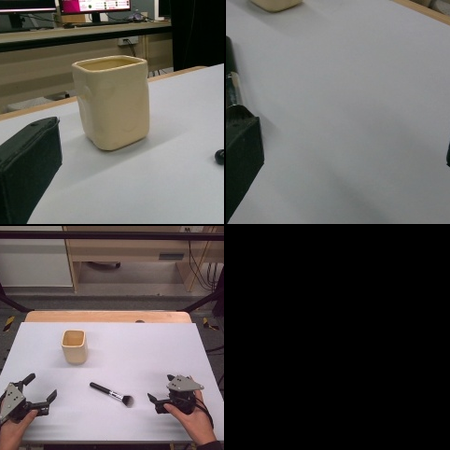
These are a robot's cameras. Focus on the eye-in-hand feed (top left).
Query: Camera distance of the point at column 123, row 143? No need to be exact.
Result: approx. 27 centimetres
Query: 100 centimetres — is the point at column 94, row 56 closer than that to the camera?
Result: no
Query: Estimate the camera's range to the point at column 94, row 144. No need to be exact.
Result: approx. 29 centimetres
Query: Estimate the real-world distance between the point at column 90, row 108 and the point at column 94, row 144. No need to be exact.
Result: approx. 7 centimetres
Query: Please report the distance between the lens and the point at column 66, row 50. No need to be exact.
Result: approx. 143 centimetres
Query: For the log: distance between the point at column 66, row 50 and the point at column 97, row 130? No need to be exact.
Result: approx. 129 centimetres
